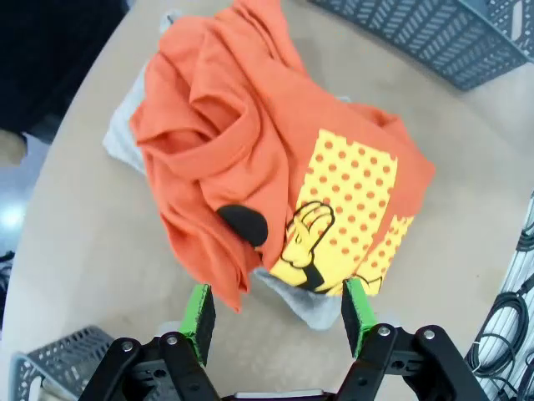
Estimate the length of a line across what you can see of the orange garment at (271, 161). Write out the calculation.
Real size ≈ 18.4 cm
Edge pixels: (178, 258), (334, 97)
Size in pixels = √((334 − 178)² + (258 − 97)²) = 224 px
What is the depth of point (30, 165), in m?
1.164
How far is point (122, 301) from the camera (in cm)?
29.9
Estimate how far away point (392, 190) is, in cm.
23.1
